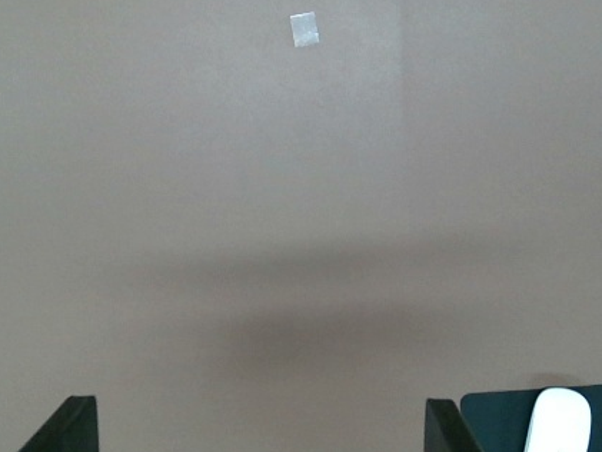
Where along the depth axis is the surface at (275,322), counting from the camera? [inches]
Estimated at 22.7 inches.

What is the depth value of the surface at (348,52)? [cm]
Somewhere near 52.6 centimeters.

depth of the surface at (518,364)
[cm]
Roughly 57.1 centimeters.

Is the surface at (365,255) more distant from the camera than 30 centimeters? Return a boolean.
true

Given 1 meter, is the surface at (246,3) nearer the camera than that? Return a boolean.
true

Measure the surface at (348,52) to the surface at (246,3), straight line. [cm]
Roughly 10.8 centimeters in a straight line.

